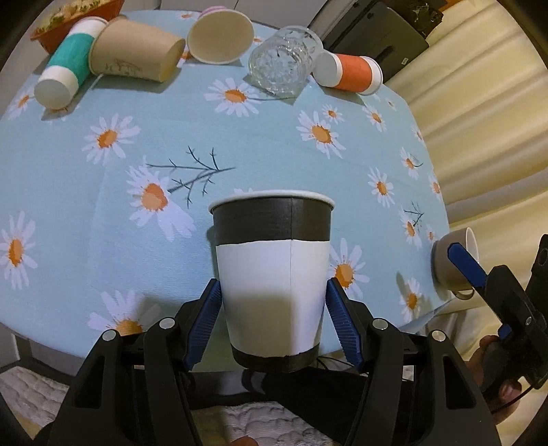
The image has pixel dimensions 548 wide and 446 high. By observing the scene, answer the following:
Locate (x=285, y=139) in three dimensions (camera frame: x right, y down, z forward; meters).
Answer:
(0.010, -0.090, 0.198)

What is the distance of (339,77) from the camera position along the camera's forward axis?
8.81 inches

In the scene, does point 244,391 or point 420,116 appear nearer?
point 244,391

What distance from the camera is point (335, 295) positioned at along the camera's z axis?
0.329 feet

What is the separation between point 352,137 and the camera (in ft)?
0.812

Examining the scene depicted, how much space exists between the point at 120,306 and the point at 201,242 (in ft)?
0.254

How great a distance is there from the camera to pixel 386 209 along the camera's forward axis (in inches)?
9.43

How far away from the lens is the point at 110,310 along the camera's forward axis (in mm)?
104

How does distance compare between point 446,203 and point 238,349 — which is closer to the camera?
point 238,349

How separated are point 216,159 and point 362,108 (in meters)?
0.268

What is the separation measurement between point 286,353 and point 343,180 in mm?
182

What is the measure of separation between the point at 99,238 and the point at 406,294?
0.322 meters

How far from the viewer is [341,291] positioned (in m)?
0.102

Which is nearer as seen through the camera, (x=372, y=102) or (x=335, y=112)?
(x=335, y=112)

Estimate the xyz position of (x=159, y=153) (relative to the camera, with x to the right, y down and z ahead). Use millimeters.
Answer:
(-92, -61, 144)

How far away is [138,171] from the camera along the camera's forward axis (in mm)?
134

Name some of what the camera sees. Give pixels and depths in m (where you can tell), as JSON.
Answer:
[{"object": "teal cup", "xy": [65, 74]}, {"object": "orange cup", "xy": [349, 74], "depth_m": 0.222}, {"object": "brown cup", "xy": [135, 51]}, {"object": "pink-banded cup", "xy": [221, 34]}, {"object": "black-and-white paper cup", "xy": [272, 271], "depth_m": 0.093}, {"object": "glass tumbler", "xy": [284, 62]}]

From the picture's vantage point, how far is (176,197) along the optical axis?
14.3 cm
